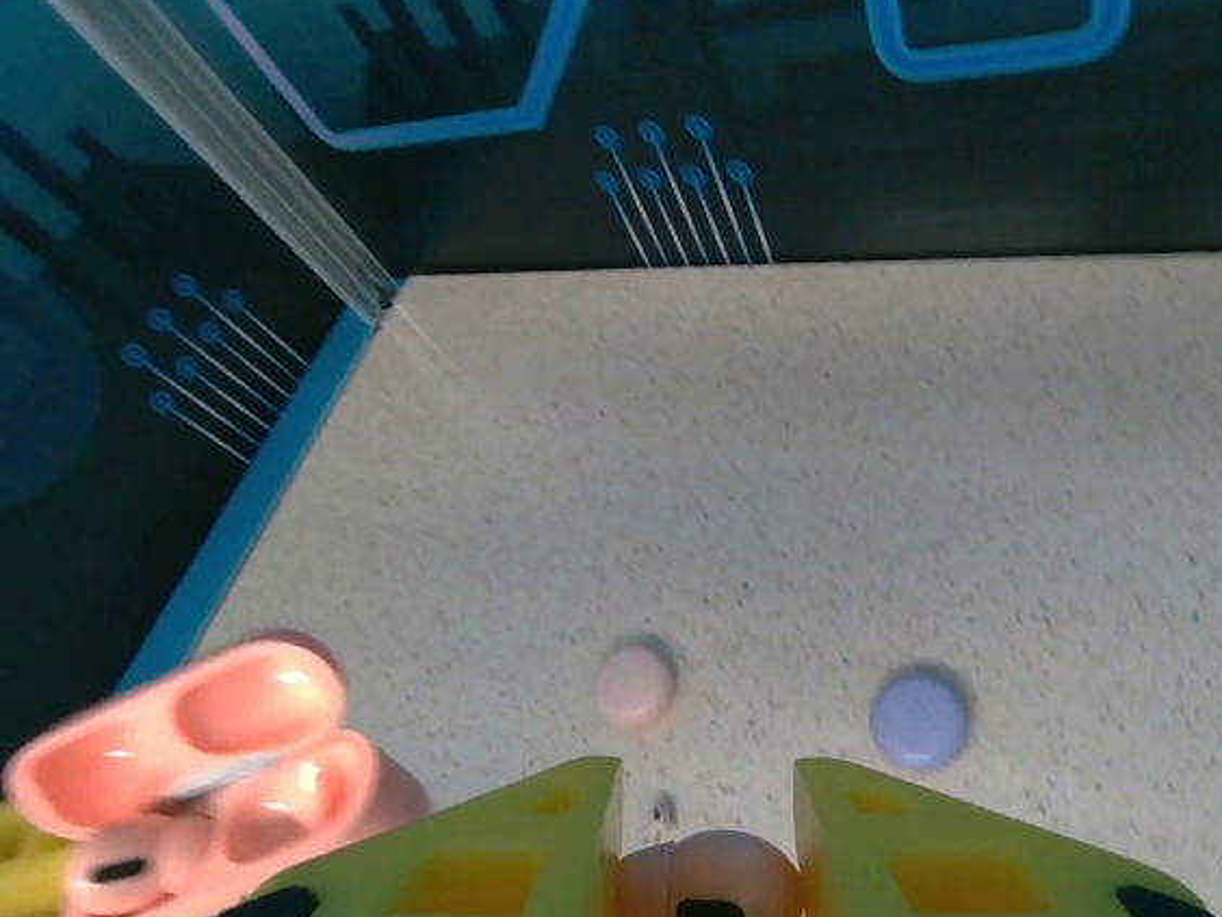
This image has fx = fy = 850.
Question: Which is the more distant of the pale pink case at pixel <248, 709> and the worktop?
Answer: worktop

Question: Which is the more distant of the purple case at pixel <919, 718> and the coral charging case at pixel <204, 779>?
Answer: purple case

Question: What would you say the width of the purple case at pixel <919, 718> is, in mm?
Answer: 48

